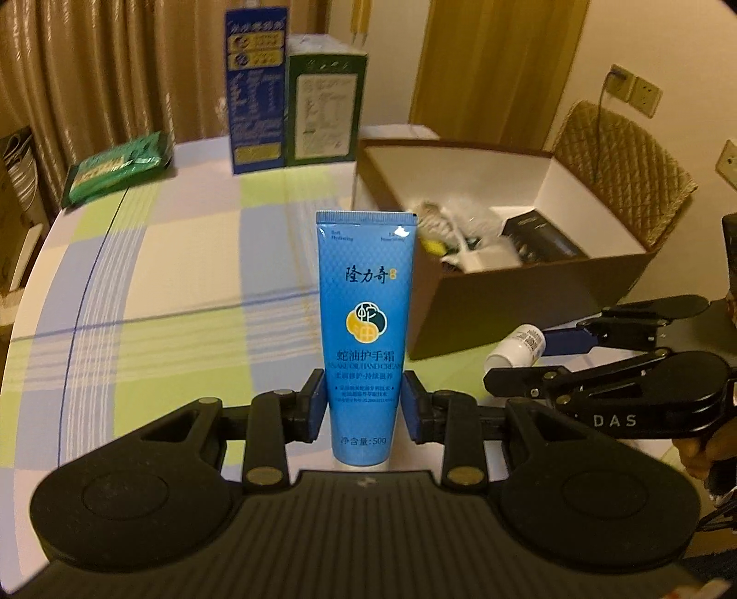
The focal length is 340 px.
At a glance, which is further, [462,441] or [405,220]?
[405,220]

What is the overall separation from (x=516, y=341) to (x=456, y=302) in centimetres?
7.9

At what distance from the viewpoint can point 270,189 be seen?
498 millimetres

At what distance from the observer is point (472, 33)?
582 millimetres

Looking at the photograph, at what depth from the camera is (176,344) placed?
309mm

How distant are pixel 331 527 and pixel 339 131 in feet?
1.87

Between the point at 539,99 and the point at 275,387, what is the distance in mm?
992

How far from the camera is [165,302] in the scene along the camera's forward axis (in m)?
0.34

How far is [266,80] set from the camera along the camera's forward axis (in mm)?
416

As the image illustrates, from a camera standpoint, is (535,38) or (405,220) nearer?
(405,220)

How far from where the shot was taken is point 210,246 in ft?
1.33

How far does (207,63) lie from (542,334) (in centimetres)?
150.6

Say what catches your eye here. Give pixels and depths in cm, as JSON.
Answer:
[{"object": "table", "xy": [184, 258], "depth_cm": 38.5}, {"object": "wicker chair", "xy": [617, 161], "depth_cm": 63.8}, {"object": "blue hand cream tube", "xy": [366, 323], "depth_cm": 12.8}, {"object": "blue carton", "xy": [256, 92], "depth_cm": 42.6}, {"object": "green packet", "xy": [115, 168], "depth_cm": 43.6}, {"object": "green carton", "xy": [325, 106], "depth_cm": 48.2}]

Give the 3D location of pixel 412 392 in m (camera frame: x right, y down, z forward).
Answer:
(0.016, 0.034, 0.116)

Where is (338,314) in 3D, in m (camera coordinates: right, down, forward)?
(-0.010, 0.007, 0.127)

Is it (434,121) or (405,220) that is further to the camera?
(434,121)

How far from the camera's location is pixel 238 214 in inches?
17.72

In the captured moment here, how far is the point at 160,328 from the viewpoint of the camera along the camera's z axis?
31.7cm
